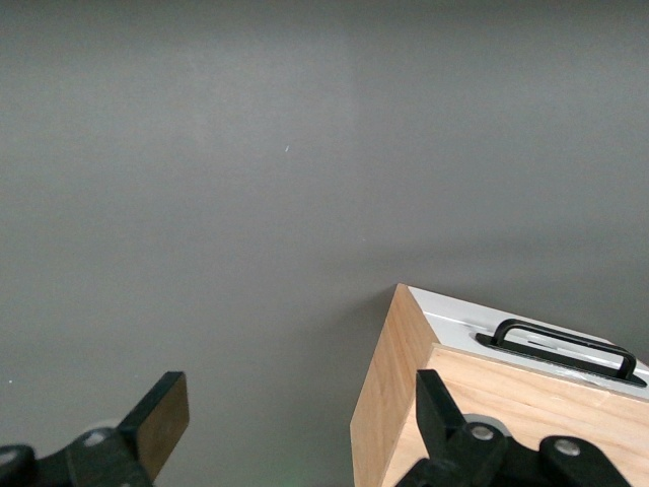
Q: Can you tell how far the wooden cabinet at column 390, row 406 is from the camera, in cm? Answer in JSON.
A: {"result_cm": 46.5}
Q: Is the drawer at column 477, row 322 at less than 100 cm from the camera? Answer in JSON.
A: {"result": true}
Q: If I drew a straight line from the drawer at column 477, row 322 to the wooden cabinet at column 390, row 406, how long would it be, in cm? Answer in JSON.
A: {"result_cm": 15.4}
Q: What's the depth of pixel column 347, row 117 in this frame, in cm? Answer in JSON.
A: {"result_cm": 54.1}
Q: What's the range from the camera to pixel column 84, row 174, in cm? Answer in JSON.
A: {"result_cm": 55.9}
